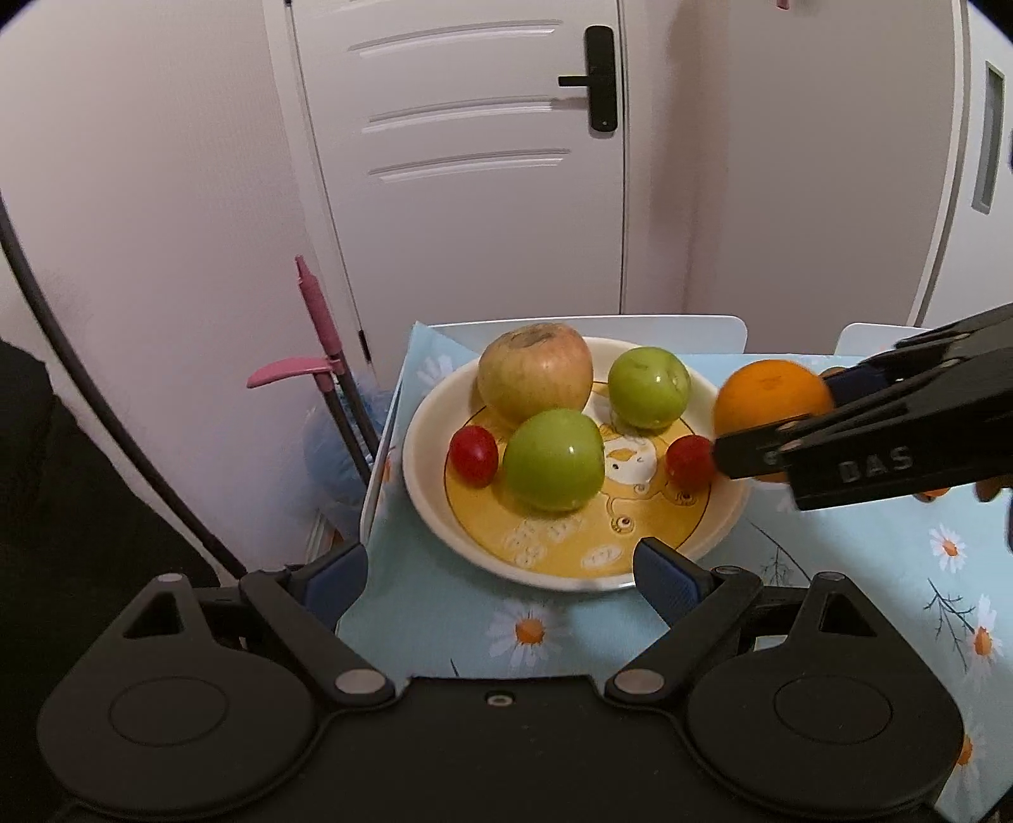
**Question:** Could you estimate how far the green apple near x=554, y=458 is from the camera?
(A) 13.6 cm (B) 22.9 cm
**Answer:** B

**Question:** How broad is the green apple near x=554, y=458?
(A) 1.4 cm (B) 2.7 cm (C) 0.8 cm (D) 5.1 cm
**Answer:** D

